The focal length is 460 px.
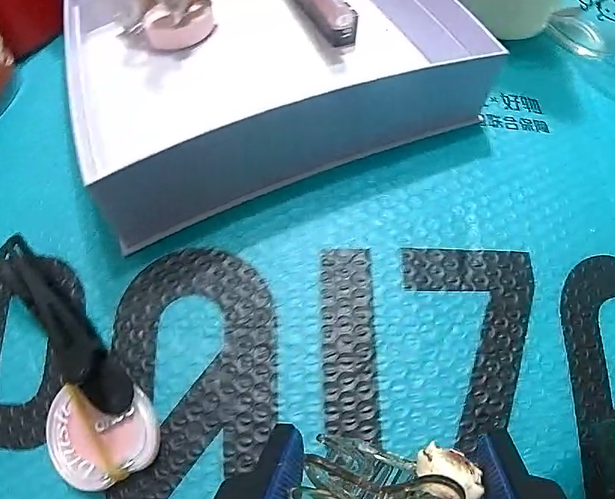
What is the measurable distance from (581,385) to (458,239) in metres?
0.10

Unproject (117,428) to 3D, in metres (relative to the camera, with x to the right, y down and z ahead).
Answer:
(-0.085, 0.074, 0.179)

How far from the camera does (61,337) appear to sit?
184 millimetres

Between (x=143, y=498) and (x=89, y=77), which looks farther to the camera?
(x=89, y=77)

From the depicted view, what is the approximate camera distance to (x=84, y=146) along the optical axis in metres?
0.20

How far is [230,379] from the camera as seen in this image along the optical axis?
19.8 cm

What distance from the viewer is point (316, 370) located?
0.20m

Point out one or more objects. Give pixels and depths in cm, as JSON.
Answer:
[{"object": "teal mat", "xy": [389, 200], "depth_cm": 24.0}, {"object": "open white box", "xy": [268, 57], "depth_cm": 29.1}]

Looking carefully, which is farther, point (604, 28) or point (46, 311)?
point (604, 28)

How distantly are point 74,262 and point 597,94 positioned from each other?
37.4 centimetres

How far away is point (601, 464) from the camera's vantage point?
173 mm

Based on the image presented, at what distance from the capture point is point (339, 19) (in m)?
0.26

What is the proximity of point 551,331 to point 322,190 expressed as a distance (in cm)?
13.9

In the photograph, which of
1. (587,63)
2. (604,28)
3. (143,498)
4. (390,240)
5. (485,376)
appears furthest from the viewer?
(587,63)

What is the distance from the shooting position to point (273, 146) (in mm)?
215

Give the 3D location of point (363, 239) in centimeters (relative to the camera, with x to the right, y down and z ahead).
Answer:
(2.8, -0.5, 22.9)

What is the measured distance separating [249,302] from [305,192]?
0.07 metres

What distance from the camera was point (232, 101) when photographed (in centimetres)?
27.2
